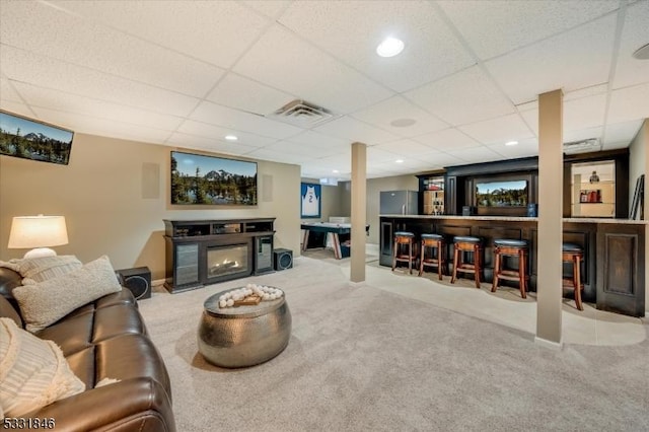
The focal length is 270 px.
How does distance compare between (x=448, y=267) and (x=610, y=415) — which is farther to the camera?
(x=448, y=267)

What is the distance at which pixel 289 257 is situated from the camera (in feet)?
18.0

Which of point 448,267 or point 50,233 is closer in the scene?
point 50,233

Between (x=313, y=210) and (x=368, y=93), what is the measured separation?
7.01 m

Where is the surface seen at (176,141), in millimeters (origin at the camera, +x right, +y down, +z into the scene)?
(-2360, -1192, 4266)

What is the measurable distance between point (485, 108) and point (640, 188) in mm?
2650

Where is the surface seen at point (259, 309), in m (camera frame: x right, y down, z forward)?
(-0.51, 0.73, 2.08)

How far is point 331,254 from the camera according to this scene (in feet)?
23.9

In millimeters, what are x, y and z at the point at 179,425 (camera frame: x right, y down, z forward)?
(-819, 1186, 1511)

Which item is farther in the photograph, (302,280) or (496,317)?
(302,280)

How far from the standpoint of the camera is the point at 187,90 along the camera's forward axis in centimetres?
250

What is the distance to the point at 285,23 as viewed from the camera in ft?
5.30

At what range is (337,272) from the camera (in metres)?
5.22

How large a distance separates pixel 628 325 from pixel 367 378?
3088 mm

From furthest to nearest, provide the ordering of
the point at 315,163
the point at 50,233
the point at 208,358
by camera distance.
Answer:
1. the point at 315,163
2. the point at 50,233
3. the point at 208,358

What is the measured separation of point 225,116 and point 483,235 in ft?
14.5

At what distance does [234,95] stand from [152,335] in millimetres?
2473

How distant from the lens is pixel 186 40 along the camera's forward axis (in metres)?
1.76

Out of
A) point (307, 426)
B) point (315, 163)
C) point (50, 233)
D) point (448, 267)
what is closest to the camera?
point (307, 426)

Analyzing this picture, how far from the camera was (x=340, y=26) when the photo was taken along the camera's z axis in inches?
64.2

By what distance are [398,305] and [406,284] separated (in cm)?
109

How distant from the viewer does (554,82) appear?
7.58ft

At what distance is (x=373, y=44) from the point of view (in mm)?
1794
